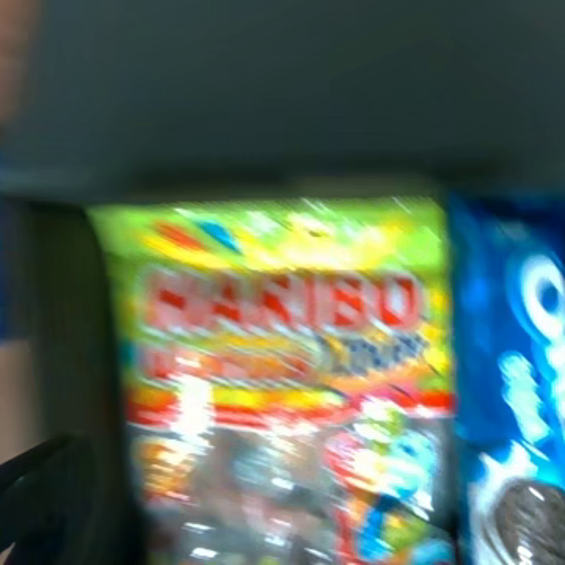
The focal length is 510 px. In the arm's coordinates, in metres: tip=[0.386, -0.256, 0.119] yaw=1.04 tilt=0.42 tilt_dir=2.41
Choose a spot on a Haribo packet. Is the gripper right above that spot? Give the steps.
Haribo packet: at (277, 361)
Where the gripper would land: (306, 358)
Gap right in the image ~ -0.012 m
Gap up in the image ~ -0.001 m
Image right, in the arm's axes = (cos(yaw), sin(yaw)) = (cos(1.04), sin(1.04)) = (0.506, 0.862)
Image up, in the arm's axes = (-sin(yaw), cos(yaw)) = (-0.862, 0.506)
Move = gap right * image right + gap up * image up = -0.012 * (0.506, 0.862) + (-0.001) * (-0.862, 0.506) = (-0.005, -0.011) m
Target = tip + move = (0.386, -0.256) + (-0.005, -0.011) = (0.381, -0.267) m
Distance to move = sqrt((-0.005)**2 + (-0.011)**2) = 0.012 m
Lined up (within 0.02 m)? 0.012 < 0.02, so yes
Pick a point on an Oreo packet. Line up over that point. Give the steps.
Oreo packet: at (518, 377)
Where the gripper would land: (306, 358)
Gap right in the image ~ 0.075 m
Gap up in the image ~ -0.003 m
Image right, in the arm's axes = (cos(yaw), sin(yaw)) = (cos(1.04), sin(1.04)) = (0.506, 0.862)
Image up, in the arm's axes = (-sin(yaw), cos(yaw)) = (-0.862, 0.506)
Move = gap right * image right + gap up * image up = 0.075 * (0.506, 0.862) + (-0.003) * (-0.862, 0.506) = (0.041, 0.063) m
Target = tip + move = (0.386, -0.256) + (0.041, 0.063) = (0.427, -0.193) m
Distance to move = sqrt(0.041**2 + 0.063**2) = 0.075 m
Lined up already (within 0.02 m)? 0.075 >= 0.02, so no
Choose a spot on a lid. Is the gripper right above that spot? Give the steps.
Lid: at (361, 79)
Where the gripper would land: (306, 358)
Gap right in the image ~ 0.012 m
Gap up in the image ~ 0.088 m
Image right, in the arm's axes = (cos(yaw), sin(yaw)) = (cos(1.04), sin(1.04)) = (0.506, 0.862)
Image up, in the arm's axes = (-sin(yaw), cos(yaw)) = (-0.862, 0.506)
Move = gap right * image right + gap up * image up = 0.012 * (0.506, 0.862) + 0.088 * (-0.862, 0.506) = (-0.070, 0.055) m
Target = tip + move = (0.386, -0.256) + (-0.070, 0.055) = (0.316, -0.201) m
Distance to move = sqrt((-0.070)**2 + 0.055**2) = 0.089 m
Lined up (within 0.02 m)? 0.089 >= 0.02, so no
